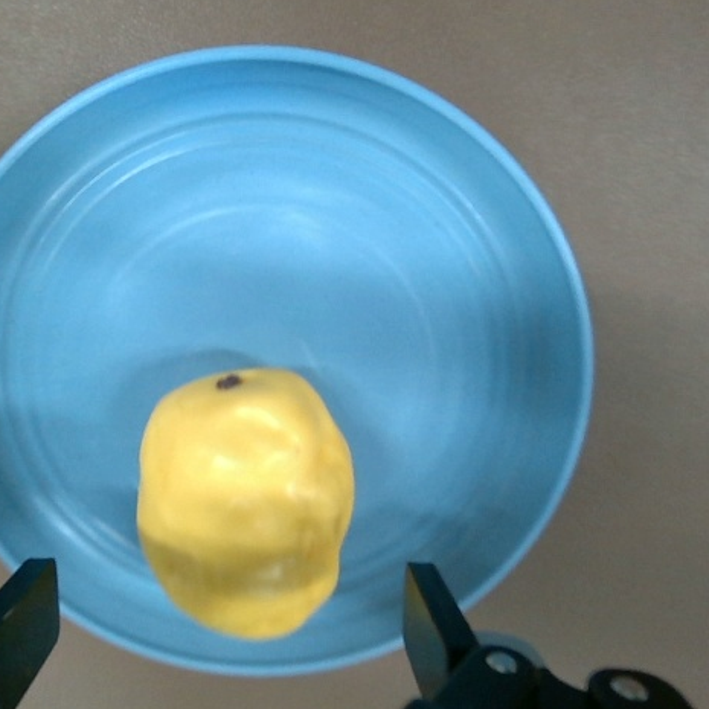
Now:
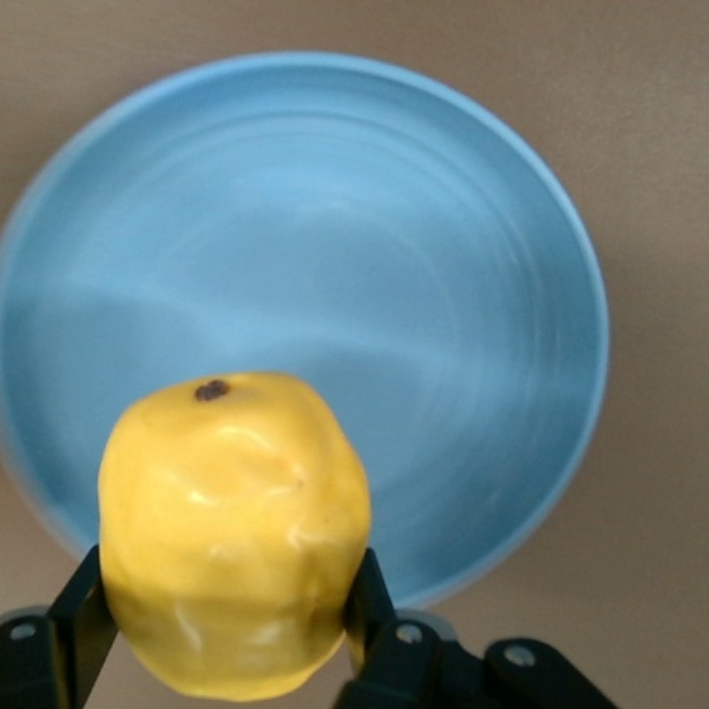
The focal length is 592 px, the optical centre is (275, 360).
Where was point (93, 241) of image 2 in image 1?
[50, 248]
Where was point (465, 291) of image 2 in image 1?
[446, 317]
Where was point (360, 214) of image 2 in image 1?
[336, 231]
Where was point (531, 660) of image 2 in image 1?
on the gripper
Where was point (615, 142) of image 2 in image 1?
[601, 167]
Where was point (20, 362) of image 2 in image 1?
out of view
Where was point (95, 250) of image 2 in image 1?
[51, 258]
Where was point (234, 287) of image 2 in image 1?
[200, 304]
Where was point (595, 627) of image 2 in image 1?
hidden
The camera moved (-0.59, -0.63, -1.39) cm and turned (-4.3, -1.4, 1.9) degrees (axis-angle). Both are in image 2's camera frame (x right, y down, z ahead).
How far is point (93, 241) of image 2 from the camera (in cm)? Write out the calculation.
Match in image 1: (50, 248)
Lens distortion: small
With the camera's turn undone = (50, 248) rotated by (4.3, 1.4, -1.9) degrees = (58, 210)
Parallax in x = 58 − 93 = -35 px
Pixels from centre = 58 − 275 = -217 px
Depth = (focal length × move right − pixels from centre × move ahead) ÷ parallax = (592 × (-0.59) − (-217) × (-1.39)) ÷ (-35) = (-349.28 − 301.63) ÷ (-35) = -650.91 ÷ (-35) = 18.6 cm
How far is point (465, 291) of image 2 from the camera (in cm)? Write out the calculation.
Match in image 1: (446, 317)
Lens distortion: small
With the camera's turn undone = (446, 317) rotated by (4.3, 1.4, -1.9) degrees = (461, 266)
Parallax in y = 266 − 291 = -25 px
Pixels from centre = 266 − 360 = -94 px
Depth = (focal length × move down − pixels from centre × move ahead) ÷ parallax = (592 × (-0.63) − (-94) × (-1.39)) ÷ (-25) = (-372.96 − 130.66) ÷ (-25) = -503.62 ÷ (-25) = 20.1 cm
